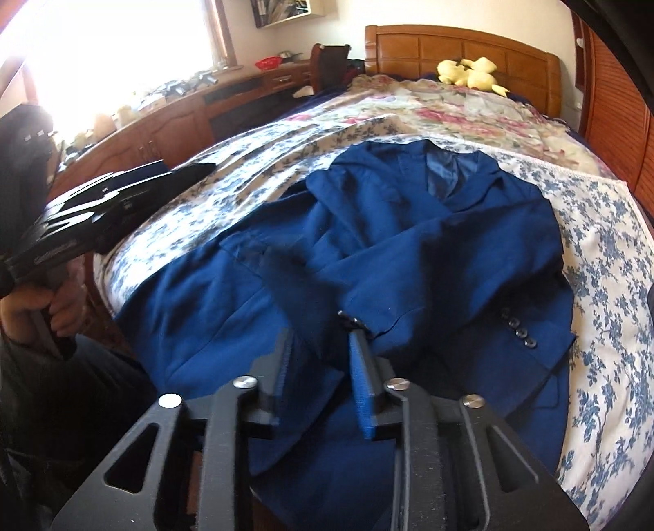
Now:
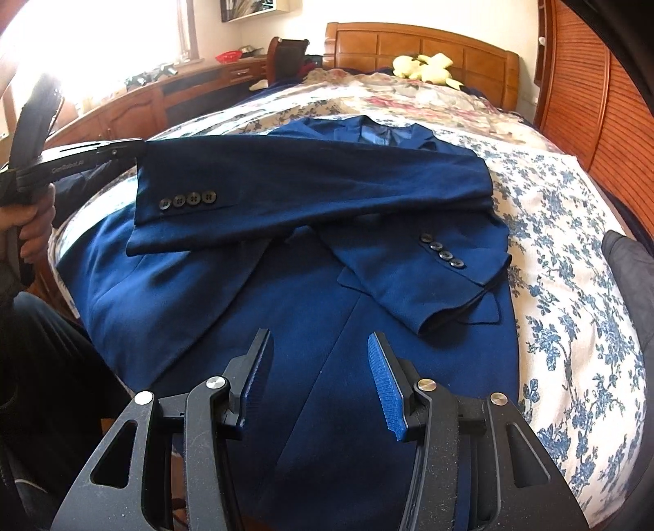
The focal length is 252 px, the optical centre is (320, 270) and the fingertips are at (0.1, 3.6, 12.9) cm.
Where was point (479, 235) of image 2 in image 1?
[550, 306]
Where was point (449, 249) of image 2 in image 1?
[524, 326]
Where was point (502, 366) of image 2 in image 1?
[551, 446]
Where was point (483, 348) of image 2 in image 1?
[540, 434]
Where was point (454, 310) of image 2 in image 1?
[525, 399]
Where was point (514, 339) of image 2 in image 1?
[565, 417]
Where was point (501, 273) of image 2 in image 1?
[565, 356]
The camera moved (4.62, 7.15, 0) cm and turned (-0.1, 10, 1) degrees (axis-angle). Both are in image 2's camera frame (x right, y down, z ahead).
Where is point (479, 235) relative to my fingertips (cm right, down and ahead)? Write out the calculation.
Match in image 1: (550, 306)
Lens distortion: too large to triangulate
Estimated depth ≈ 23.1 cm
Right of the camera ≈ 17.3 cm
Down from the camera ≈ -3.8 cm
From the fingertips = (right, down, depth) - fingertips = (17.3, -3.8, 23.1) - (0.1, 3.6, 12.9) = (17.2, -7.4, 10.2) cm
Is that point where the fingertips would close? no
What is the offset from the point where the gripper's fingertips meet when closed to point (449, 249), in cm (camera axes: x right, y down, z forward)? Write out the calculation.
Match in image 1: (524, 326)
Lens distortion: too large to triangulate
Estimated depth ≈ 21.7 cm
Right of the camera ≈ 12.3 cm
Down from the camera ≈ -2.0 cm
From the fingertips = (right, down, depth) - fingertips = (12.3, -2.0, 21.7) - (0.1, 3.6, 12.9) = (12.2, -5.6, 8.8) cm
Is that point where the fingertips would close? no
